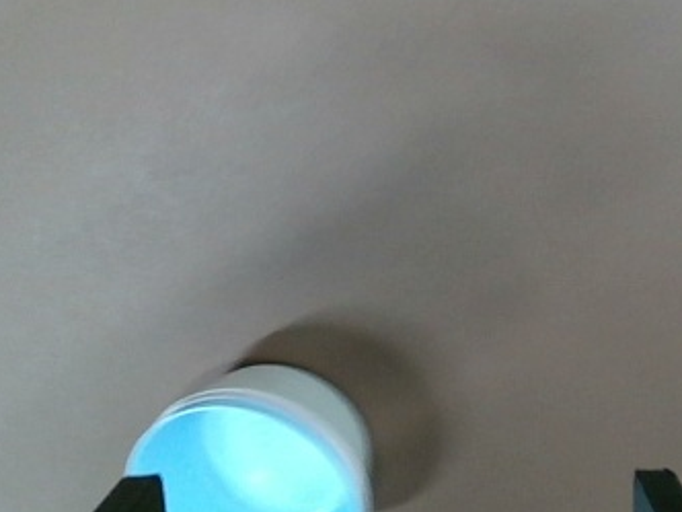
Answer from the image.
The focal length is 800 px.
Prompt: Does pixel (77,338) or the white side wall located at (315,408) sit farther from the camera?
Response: Of pixel (77,338) and the white side wall located at (315,408), the one sitting further away is pixel (77,338).

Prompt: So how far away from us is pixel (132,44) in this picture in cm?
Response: From the lens, pixel (132,44) is about 39.9 centimetres away.

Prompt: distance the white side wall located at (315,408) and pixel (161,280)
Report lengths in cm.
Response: The direct distance between the white side wall located at (315,408) and pixel (161,280) works out to 11.4 centimetres.

